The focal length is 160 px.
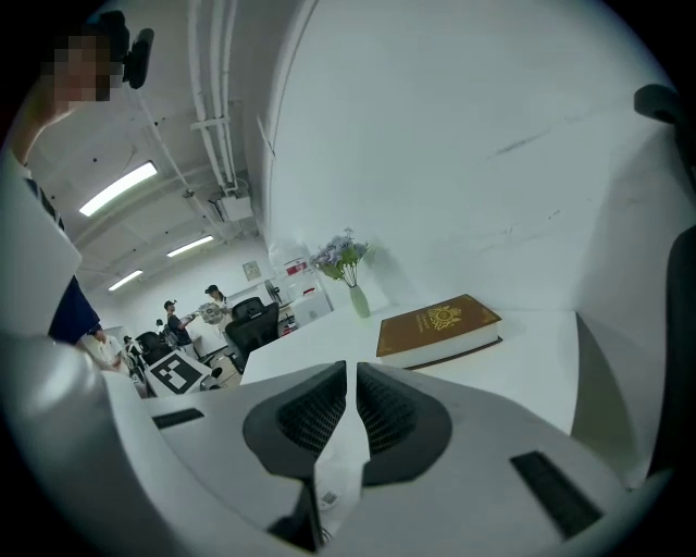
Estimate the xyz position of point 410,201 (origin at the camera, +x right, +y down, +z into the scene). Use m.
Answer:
(0.167, -0.215, 0.410)

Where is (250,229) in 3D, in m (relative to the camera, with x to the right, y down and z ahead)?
(-3.319, -1.724, 4.910)

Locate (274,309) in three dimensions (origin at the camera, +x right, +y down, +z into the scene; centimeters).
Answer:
(-73.2, 28.6, 151.3)

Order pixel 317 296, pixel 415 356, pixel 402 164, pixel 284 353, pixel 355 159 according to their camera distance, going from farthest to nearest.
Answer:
pixel 317 296 > pixel 284 353 > pixel 355 159 > pixel 402 164 > pixel 415 356

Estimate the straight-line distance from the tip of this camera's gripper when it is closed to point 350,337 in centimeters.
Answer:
43.1

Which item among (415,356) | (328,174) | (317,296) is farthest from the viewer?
(317,296)

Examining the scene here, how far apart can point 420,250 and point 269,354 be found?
0.691 m

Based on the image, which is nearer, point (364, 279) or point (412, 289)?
point (412, 289)

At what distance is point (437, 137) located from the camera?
0.890 feet

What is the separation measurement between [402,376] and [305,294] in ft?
4.509

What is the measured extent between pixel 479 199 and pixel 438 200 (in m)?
0.096

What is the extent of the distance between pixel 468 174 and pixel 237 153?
354.0cm

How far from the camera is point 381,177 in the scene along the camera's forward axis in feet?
1.495

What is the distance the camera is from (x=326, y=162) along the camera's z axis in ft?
2.144

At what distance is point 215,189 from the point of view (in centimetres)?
251.0

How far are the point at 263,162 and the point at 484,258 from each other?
2424mm

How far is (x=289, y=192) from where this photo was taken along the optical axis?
4.008ft

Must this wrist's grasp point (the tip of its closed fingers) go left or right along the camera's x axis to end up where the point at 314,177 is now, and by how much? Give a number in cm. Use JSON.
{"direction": "left", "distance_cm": 18.1}

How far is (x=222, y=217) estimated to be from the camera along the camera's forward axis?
10.191ft

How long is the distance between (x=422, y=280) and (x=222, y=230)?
5469mm

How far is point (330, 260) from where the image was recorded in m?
0.561

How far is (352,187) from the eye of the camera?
1.910 feet

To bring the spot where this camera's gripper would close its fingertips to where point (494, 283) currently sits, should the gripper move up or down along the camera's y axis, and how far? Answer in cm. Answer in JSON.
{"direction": "up", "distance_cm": 4.6}

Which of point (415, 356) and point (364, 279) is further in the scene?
point (364, 279)

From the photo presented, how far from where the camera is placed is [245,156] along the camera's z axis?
2.282m

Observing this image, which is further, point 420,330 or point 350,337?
point 350,337

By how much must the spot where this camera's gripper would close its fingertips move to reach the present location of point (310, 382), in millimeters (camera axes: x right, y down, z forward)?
(-14, 1, -29)
